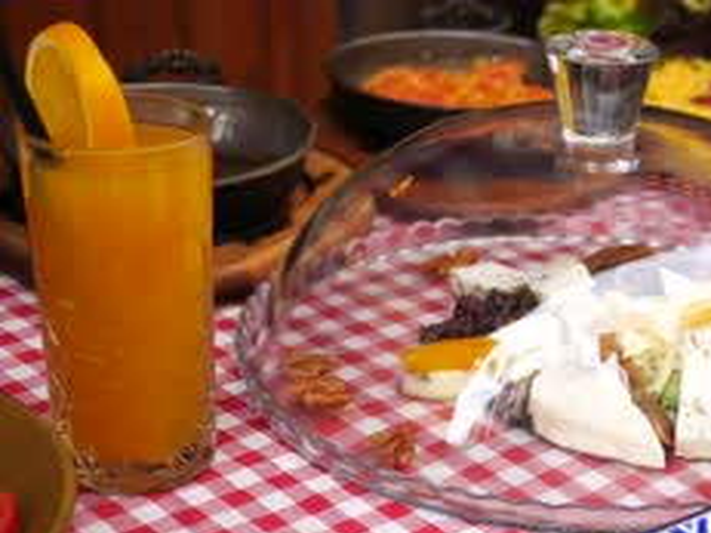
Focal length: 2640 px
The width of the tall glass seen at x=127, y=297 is 7 centimeters.
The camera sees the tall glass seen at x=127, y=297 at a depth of 102 centimeters.
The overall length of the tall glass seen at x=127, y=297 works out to 15 centimeters.
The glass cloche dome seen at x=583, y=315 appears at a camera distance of 112 centimeters.
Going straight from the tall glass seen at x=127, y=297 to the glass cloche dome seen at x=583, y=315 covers 20 centimeters.
